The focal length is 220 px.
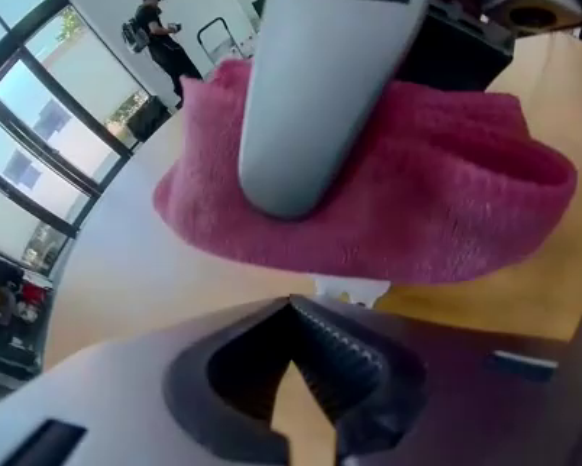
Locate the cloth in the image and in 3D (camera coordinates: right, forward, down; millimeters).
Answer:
(433, 196), at (60, 82, -14)

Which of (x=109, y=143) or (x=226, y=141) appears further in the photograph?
(x=109, y=143)

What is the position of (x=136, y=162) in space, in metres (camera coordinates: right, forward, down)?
(-0.348, 0.412, -0.145)

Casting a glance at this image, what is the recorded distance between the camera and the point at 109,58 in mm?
1901

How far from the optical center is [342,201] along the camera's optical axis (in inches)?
3.58

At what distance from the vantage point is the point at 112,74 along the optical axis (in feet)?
6.740

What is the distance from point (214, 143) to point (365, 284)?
0.378 ft

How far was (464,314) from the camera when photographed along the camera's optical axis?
10.4 cm

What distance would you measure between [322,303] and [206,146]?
81 mm

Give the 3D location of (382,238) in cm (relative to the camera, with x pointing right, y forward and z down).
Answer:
(3.9, 9.1, 0.3)

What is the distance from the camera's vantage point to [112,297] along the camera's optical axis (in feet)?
0.764

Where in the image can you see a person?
(162, 35)

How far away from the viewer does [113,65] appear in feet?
6.573

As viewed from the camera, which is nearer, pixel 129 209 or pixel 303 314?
pixel 303 314

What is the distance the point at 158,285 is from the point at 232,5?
4761 mm

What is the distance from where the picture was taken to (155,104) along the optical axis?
2.520 meters

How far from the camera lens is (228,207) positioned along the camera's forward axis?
94mm
